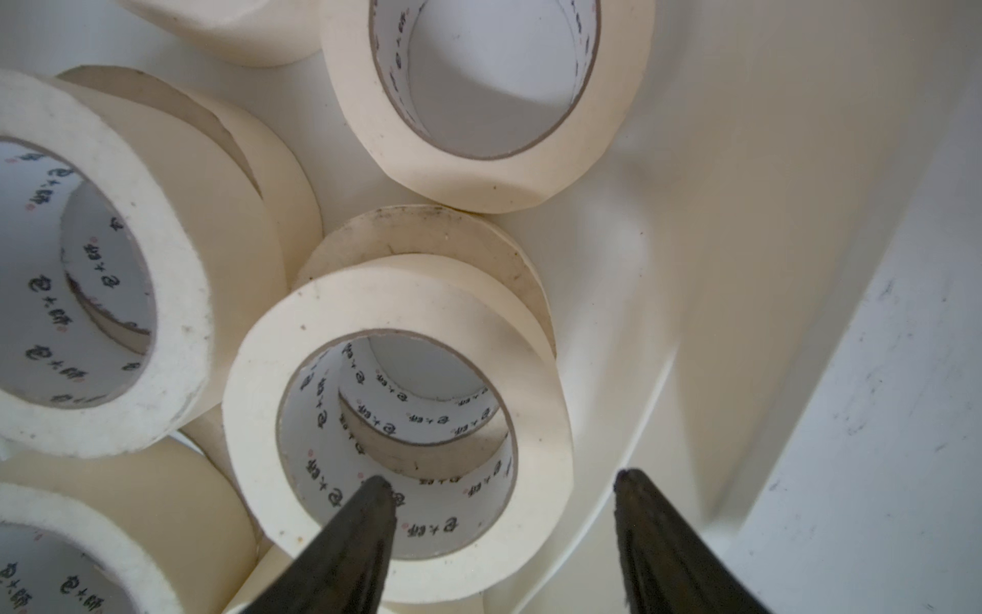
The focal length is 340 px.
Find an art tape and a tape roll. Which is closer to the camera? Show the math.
Art tape: pixel (257, 33), depth: about 12.8 cm
Tape roll: pixel (172, 201), depth: about 9.8 cm
Compare the depths: 9.8 < 12.8
Answer: tape roll
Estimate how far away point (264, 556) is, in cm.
15.9
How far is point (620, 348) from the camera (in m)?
0.18
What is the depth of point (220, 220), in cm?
10.9
